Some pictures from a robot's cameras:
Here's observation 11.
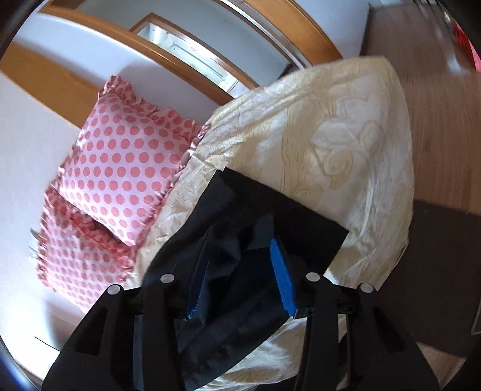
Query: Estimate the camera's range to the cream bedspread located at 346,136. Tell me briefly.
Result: Maybe 124 mm.
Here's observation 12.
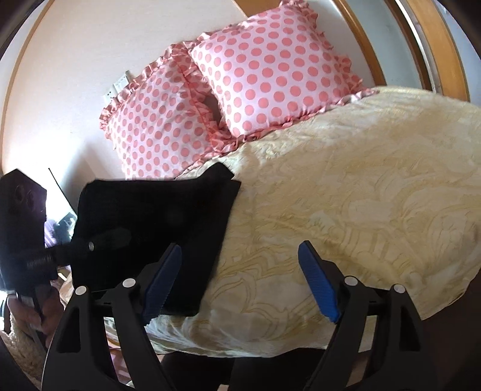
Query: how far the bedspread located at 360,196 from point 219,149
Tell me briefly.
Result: About 419 mm, straight-line.
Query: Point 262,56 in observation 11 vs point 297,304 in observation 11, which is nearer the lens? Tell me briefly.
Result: That would be point 297,304 in observation 11.
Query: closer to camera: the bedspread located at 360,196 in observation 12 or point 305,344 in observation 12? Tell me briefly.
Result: Point 305,344 in observation 12, it seems.
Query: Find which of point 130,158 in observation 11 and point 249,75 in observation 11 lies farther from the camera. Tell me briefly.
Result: Point 249,75 in observation 11 is the more distant one.
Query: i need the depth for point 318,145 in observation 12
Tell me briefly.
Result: Roughly 261 mm from the viewpoint.
